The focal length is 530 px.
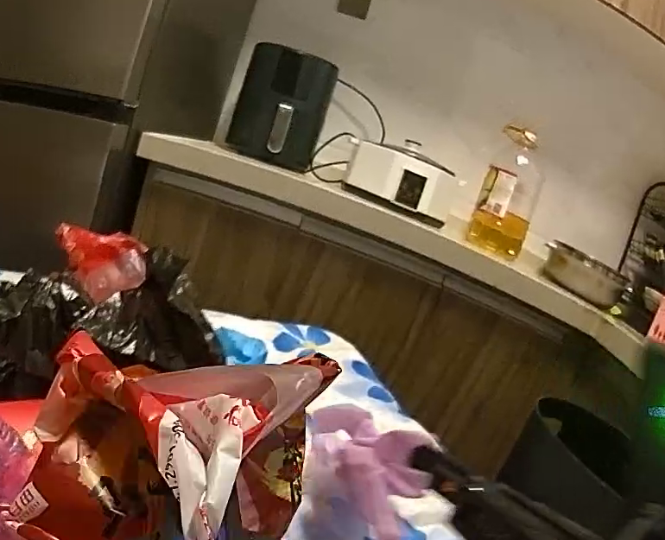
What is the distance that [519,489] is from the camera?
43.3 centimetres

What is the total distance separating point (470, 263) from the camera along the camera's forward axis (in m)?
0.983

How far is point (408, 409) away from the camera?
105.7 centimetres

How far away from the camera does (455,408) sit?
41.51 inches

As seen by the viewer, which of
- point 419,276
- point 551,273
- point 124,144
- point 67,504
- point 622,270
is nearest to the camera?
point 67,504

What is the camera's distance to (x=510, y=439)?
106.6cm

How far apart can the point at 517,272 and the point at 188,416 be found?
95.4 cm

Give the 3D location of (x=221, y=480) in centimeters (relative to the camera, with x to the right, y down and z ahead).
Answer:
(-2.2, 4.4, 10.2)

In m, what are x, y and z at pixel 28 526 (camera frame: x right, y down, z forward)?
(-0.082, 0.070, 0.114)

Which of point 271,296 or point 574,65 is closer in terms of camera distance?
point 271,296

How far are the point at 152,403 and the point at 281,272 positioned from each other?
899 mm

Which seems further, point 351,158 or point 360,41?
point 360,41

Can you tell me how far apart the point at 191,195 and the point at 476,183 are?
88.0 centimetres

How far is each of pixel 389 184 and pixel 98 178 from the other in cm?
63.6

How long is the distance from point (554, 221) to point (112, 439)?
5.289ft

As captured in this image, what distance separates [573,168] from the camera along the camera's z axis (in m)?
1.502

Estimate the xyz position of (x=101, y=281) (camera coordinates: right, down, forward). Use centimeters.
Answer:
(-12.6, 0.4, 27.0)

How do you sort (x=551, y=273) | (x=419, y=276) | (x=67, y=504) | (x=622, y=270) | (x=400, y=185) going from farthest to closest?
1. (x=622, y=270)
2. (x=551, y=273)
3. (x=400, y=185)
4. (x=419, y=276)
5. (x=67, y=504)

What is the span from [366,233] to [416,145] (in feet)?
1.403

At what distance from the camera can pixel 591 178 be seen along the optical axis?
1506 mm

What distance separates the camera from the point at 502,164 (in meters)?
1.312

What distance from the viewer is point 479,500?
164 millimetres

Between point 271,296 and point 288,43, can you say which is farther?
point 288,43
